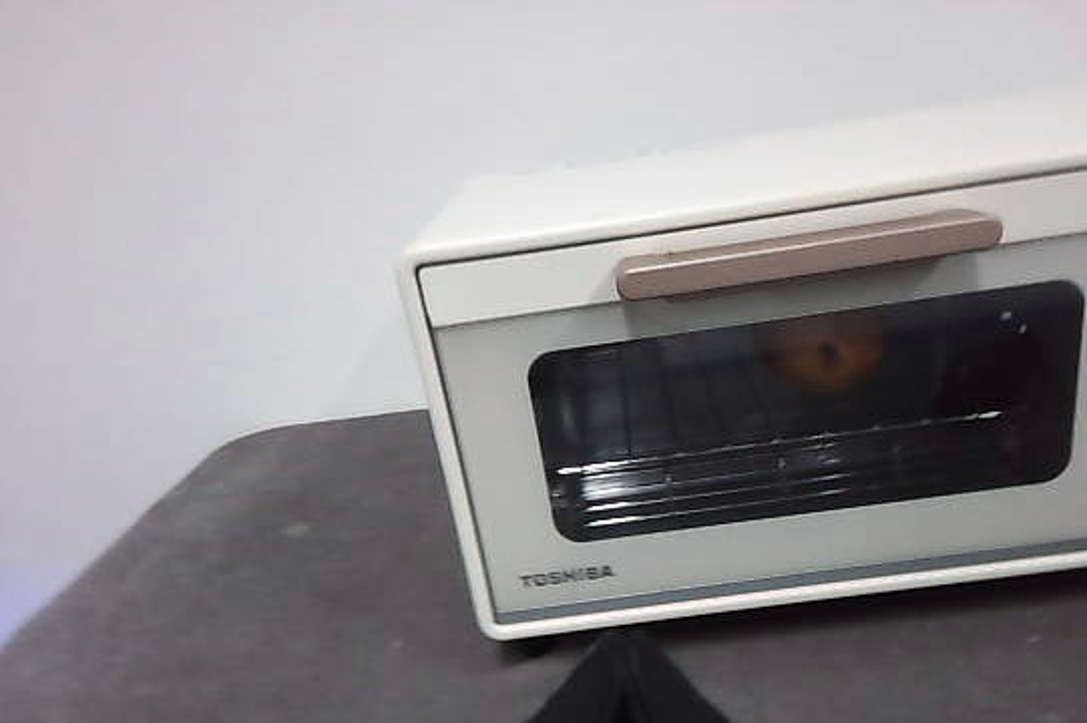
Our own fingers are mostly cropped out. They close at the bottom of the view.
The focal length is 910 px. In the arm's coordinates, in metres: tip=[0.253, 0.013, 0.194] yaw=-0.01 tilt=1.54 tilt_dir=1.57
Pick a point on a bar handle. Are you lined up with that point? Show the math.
Bar handle: at (808, 254)
Going straight down, the gripper lands: below the picture
Error right in the picture: about 0.067 m
Error up in the picture: about 0.227 m
Picture right, in the arm's axes = (cos(yaw), sin(yaw)) = (cos(-0.01), sin(-0.01)) = (1.000, -0.010)
Picture up, in the arm's axes = (-sin(yaw), cos(yaw)) = (0.010, 1.000)
Move = error right * picture right + error up * picture up = 0.067 * (1.000, -0.010) + 0.227 * (0.010, 1.000) = (0.069, 0.226) m
Target = tip + move = (0.253, 0.013) + (0.069, 0.226) = (0.322, 0.239) m
Length of the move = sqrt(0.069^2 + 0.226^2) = 0.236 m
Lined up (within 0.02 m)? 0.236 >= 0.02, so no
